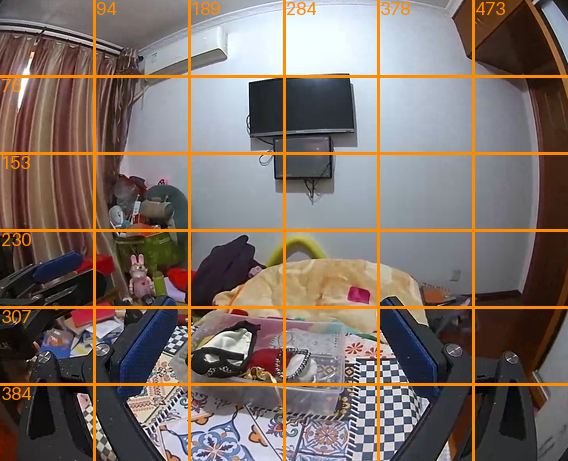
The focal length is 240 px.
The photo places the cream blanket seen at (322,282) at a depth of 92 cm.
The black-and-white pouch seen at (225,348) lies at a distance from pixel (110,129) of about 230 cm.
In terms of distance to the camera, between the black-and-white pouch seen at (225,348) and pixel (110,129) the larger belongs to pixel (110,129).
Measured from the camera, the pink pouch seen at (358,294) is 85 cm away.
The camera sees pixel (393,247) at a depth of 163 cm.
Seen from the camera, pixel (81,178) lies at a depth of 135 cm.
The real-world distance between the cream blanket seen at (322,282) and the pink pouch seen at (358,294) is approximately 15 cm.
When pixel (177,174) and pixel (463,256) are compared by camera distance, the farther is pixel (177,174).
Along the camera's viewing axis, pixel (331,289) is 88 cm out.
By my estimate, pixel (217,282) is 99 cm from the camera.
